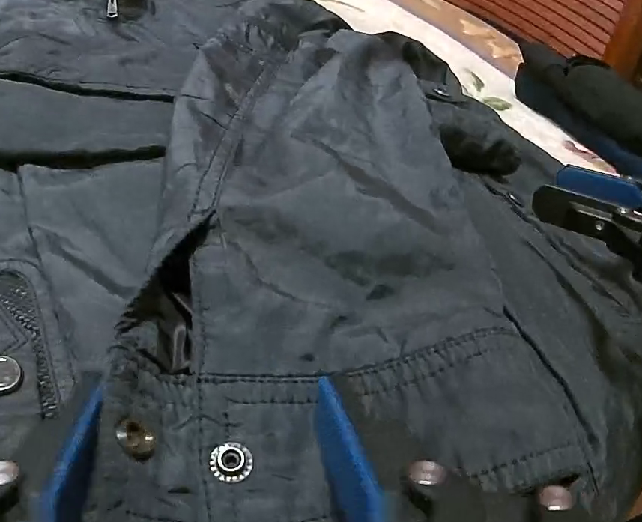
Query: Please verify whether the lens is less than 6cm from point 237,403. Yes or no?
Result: no
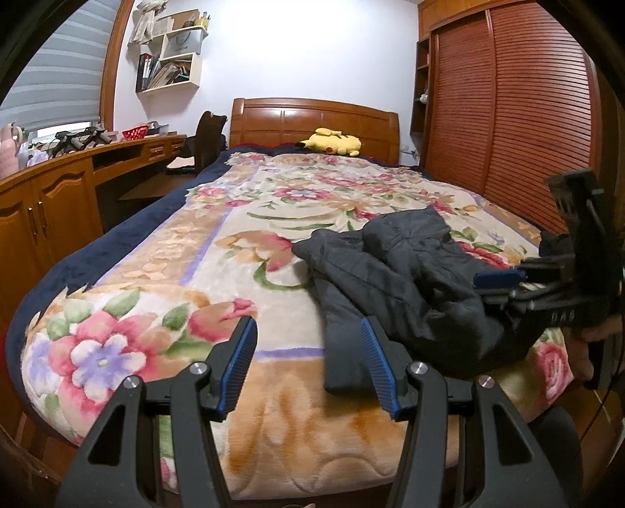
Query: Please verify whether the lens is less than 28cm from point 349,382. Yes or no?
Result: yes
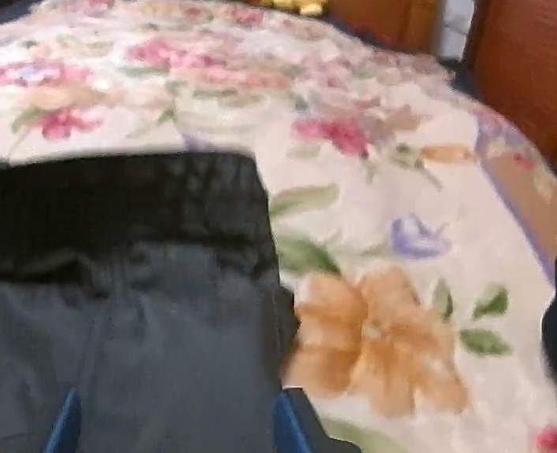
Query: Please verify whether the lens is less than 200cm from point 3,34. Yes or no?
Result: yes
